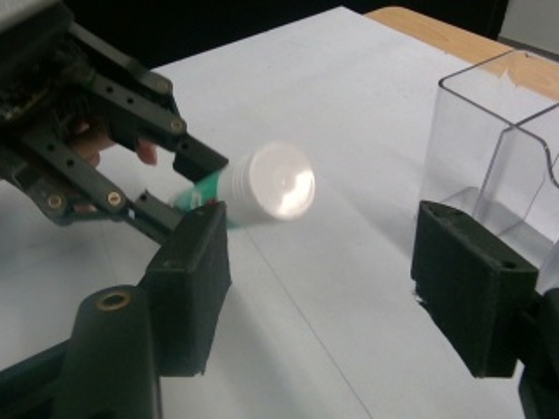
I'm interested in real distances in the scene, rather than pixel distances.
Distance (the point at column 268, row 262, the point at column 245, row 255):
0.7 inches
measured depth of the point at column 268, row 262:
9.8 inches
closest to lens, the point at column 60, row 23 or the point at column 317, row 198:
The point at column 60, row 23
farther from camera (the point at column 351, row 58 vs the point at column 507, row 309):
The point at column 351, row 58
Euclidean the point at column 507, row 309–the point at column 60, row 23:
7.3 inches
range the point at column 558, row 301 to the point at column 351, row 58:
16.0 inches
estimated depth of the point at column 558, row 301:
2.5 inches
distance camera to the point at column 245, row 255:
10.0 inches
